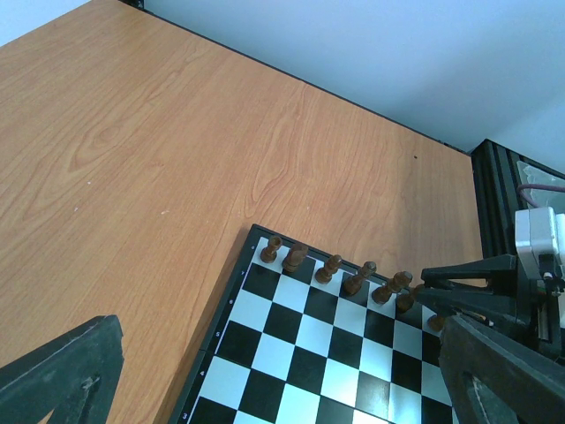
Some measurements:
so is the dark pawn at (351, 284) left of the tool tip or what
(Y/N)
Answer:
N
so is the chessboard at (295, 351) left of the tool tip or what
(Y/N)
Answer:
N
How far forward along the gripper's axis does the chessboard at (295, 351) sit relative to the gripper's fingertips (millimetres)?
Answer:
155mm
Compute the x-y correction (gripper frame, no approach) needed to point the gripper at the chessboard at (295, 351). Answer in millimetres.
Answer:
12mm to the right, 168mm down
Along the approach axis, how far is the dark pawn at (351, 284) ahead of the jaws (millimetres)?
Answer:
217mm
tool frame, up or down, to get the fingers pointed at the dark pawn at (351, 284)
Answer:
down
